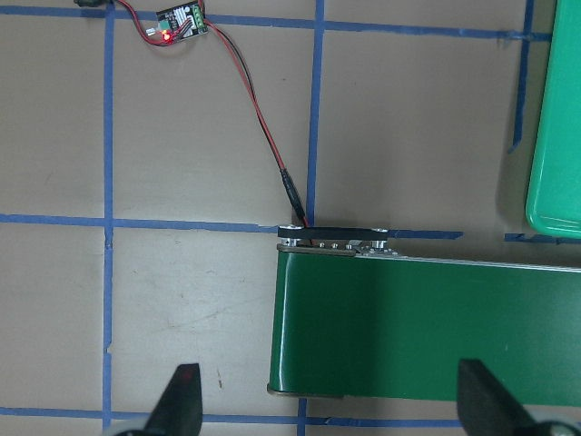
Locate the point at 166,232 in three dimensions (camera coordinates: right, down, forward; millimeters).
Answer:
(-150, 15, 500)

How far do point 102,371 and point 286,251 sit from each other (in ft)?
0.933

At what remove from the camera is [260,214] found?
1.645 ft

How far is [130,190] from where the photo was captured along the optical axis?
49.5 cm

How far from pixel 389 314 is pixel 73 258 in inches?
14.63

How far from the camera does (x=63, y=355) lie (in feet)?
1.672

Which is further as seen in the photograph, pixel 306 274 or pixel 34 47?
pixel 34 47

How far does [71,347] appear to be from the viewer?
50.9cm

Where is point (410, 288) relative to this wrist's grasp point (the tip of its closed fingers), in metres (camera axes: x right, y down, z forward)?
(0.111, 0.014, 0.280)

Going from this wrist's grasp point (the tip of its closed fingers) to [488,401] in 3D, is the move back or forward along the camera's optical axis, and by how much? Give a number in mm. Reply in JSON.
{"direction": "back", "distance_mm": 40}

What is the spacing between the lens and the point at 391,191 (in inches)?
19.82

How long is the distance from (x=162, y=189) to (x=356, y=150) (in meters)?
0.233

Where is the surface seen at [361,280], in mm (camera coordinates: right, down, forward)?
(71, 63, 437)

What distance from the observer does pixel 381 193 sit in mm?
503

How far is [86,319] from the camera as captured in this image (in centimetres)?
50.7

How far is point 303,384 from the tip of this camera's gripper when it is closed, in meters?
0.305

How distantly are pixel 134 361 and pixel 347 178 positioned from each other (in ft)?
1.113

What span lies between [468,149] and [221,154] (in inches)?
11.55

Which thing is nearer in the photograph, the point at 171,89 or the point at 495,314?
the point at 495,314

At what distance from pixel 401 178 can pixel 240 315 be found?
0.255 m

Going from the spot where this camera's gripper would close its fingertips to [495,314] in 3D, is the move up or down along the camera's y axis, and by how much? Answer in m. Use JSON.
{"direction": "down", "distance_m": 0.043}

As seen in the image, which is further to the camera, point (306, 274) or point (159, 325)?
point (159, 325)

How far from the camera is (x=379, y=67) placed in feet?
1.612

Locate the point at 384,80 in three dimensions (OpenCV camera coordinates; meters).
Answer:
(0.107, -0.163, 0.493)

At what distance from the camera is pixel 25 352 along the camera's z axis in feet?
1.667
